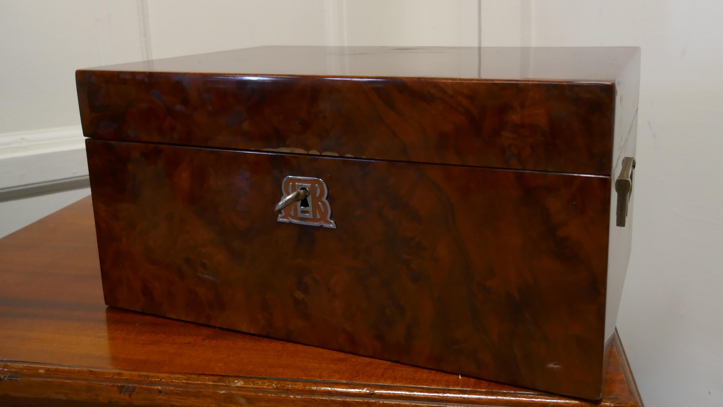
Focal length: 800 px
distance camera to the burr walnut box (mm): 415
d(the box lid at (379, 102), the burr walnut box at (374, 200)) (mm): 52
range pixel (445, 321) to pixel (497, 364) (mm): 34
viewer distance to pixel (445, 321) (mm): 411
the box lid depth from viewpoint (mm): 401
